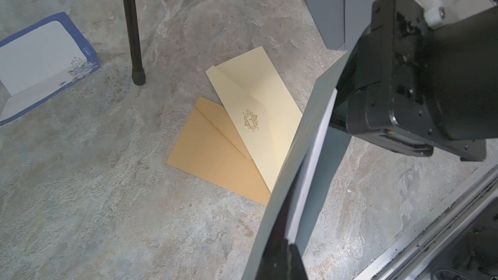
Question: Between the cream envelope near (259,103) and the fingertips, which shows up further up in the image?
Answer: the cream envelope near (259,103)

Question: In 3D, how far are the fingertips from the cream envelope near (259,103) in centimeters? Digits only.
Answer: 30.9

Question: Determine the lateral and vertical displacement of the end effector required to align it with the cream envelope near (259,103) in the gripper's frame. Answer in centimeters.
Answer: 4.1 left; 6.9 down

